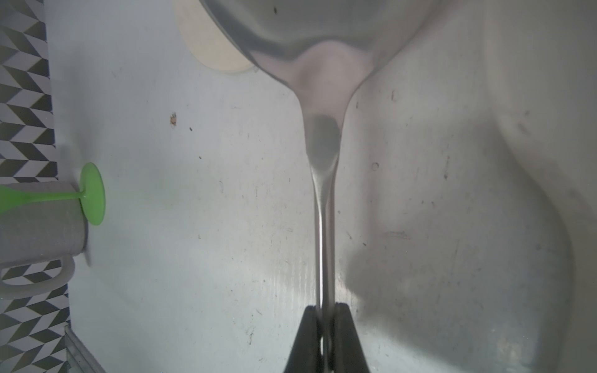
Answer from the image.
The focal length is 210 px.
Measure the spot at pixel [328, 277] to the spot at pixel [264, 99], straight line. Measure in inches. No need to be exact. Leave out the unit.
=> 4
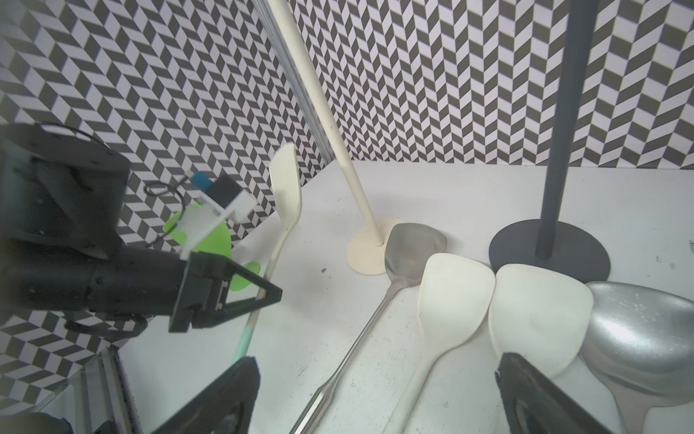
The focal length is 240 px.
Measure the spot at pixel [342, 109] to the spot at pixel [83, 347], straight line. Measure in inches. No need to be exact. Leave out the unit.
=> 30
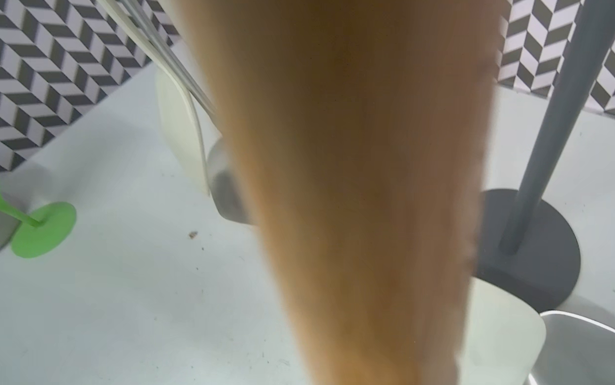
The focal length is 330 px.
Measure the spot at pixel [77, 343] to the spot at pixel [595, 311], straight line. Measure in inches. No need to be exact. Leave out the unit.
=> 20
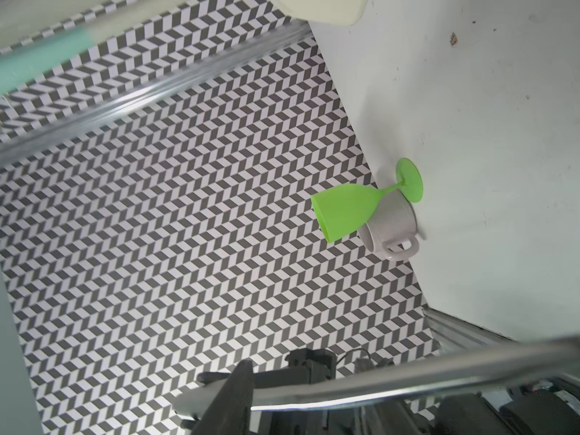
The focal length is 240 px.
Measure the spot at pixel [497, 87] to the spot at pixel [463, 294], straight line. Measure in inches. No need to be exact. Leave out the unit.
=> 12
